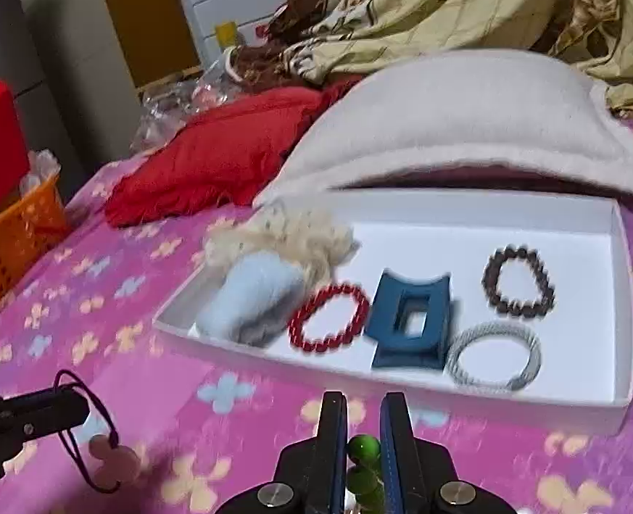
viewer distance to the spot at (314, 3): 0.936 m
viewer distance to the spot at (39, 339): 0.441 m
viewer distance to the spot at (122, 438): 0.284 m
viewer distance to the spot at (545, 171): 0.352 m
